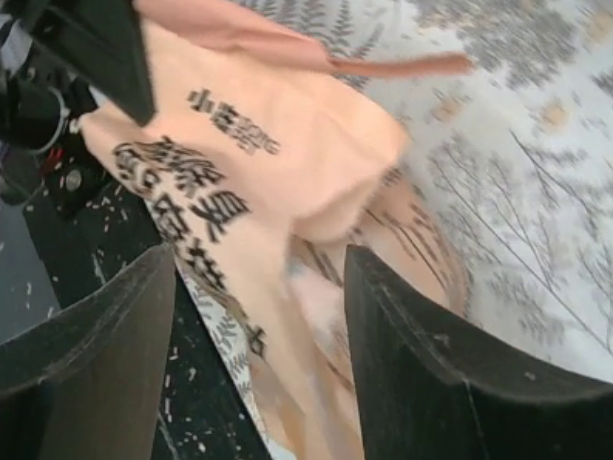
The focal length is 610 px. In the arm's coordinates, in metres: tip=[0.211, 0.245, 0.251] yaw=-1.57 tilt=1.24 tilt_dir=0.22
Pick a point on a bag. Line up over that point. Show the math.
Bag: pixel (261, 165)
Where the gripper would land: (487, 321)
Error right in the picture: about -0.065 m
Error up in the picture: about 0.064 m
Picture right, in the arm's axes = (cos(yaw), sin(yaw)) = (cos(-1.57), sin(-1.57)) = (0.001, -1.000)
Picture up, in the arm's axes = (-sin(yaw), cos(yaw)) = (1.000, 0.001)
Move = error right * picture right + error up * picture up = -0.065 * (0.001, -1.000) + 0.064 * (1.000, 0.001) = (0.064, 0.065) m
New position = tip + move = (0.211, 0.245) + (0.064, 0.065) = (0.275, 0.310) m
Length of the move = sqrt(0.064^2 + 0.065^2) = 0.091 m
Already lined up (within 0.02 m)? 0.091 >= 0.02, so no
